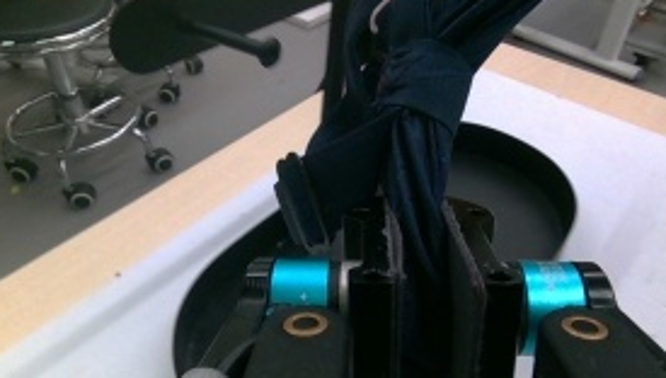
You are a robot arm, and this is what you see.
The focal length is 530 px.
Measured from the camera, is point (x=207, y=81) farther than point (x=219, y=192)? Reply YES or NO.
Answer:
YES
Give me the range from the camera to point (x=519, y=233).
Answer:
Depth: 14.2 inches.
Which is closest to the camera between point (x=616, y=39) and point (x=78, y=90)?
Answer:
Point (x=78, y=90) is nearer the lens.
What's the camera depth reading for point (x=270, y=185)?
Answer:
About 15.8 inches.
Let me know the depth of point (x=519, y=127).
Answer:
About 18.2 inches from the camera.
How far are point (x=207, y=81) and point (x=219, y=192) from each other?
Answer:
Around 57.6 inches.
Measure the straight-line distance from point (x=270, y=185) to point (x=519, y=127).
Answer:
It's about 8.9 inches.
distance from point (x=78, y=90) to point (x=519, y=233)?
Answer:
Somewhere around 54.8 inches.
